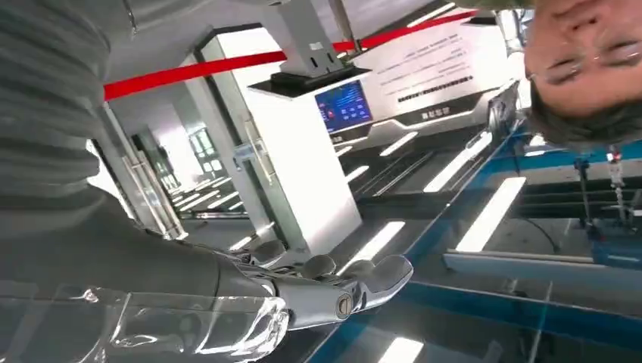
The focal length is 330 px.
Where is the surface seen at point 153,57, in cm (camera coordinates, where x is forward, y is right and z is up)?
(324.5, -167.8, 127.2)

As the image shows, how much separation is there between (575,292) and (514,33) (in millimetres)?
1697

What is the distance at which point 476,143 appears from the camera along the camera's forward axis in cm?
456.2

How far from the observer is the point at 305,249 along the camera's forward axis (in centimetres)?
381.9

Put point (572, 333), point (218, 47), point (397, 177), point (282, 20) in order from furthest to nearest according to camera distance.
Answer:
1. point (397, 177)
2. point (218, 47)
3. point (572, 333)
4. point (282, 20)

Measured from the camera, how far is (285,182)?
3.597 metres

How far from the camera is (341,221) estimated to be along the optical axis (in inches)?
164.79

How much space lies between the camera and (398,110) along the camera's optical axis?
8.011 metres

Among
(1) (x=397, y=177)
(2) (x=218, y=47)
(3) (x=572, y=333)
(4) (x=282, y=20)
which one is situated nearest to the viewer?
(4) (x=282, y=20)

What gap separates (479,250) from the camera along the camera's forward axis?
8.629 feet

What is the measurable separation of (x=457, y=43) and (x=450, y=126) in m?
1.778

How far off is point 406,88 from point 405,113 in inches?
24.32

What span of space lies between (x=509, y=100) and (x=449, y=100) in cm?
233.2

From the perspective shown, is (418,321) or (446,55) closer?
(418,321)

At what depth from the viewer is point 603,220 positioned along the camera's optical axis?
5.944 ft

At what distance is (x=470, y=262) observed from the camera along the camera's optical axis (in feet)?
8.282

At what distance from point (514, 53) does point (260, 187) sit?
3029mm

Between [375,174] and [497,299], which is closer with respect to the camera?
[497,299]

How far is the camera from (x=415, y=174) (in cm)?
631.3

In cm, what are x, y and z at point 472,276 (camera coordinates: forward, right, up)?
(257.1, 119.3, -72.8)

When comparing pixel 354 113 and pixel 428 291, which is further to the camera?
pixel 354 113

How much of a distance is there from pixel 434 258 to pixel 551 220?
1.338 meters

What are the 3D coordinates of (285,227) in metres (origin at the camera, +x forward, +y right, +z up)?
(3.923, -0.436, -0.515)
